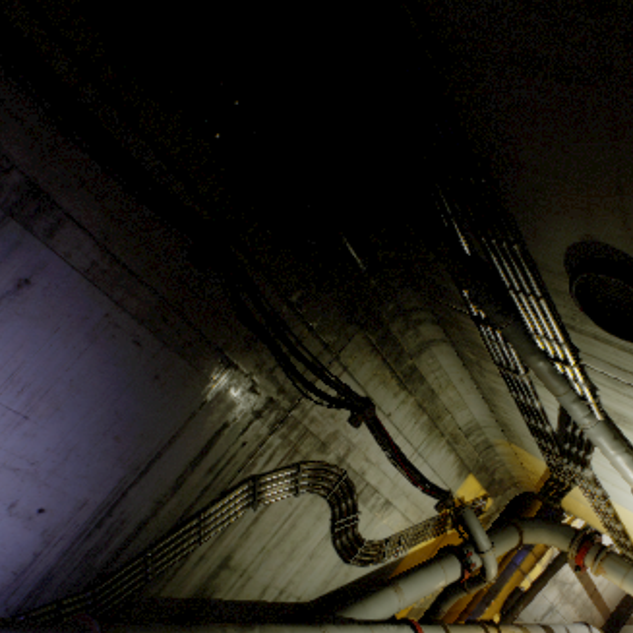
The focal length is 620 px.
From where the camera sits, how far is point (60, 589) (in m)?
6.01

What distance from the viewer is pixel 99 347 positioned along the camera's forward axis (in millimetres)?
5565

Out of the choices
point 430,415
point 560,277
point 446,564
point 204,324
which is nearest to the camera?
point 560,277

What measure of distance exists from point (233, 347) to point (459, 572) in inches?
227

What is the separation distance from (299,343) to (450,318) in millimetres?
1758

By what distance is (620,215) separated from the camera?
3.69 metres

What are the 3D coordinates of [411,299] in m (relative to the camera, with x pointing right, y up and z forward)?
(1.13, 0.18, 7.34)

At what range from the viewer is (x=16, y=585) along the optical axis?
5.73 meters

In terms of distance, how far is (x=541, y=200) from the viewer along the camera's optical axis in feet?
13.7

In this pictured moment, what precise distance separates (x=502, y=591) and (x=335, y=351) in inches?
337

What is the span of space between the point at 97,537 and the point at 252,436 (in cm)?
184

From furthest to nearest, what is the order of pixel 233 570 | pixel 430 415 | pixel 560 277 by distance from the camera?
pixel 430 415 → pixel 233 570 → pixel 560 277

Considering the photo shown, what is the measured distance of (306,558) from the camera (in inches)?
318

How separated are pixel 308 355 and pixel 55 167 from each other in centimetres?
302

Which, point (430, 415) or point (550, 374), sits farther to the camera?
point (430, 415)

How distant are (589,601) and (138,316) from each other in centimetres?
1686

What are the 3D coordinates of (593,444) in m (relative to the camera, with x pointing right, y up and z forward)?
(3.09, -1.40, 6.48)

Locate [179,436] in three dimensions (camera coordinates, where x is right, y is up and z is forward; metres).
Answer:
(-1.36, -1.22, 6.29)

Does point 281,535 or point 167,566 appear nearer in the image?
point 167,566

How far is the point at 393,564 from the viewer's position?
371 inches

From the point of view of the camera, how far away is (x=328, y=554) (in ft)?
27.3

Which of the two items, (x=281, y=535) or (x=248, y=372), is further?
(x=281, y=535)

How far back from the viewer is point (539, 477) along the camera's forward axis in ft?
32.5
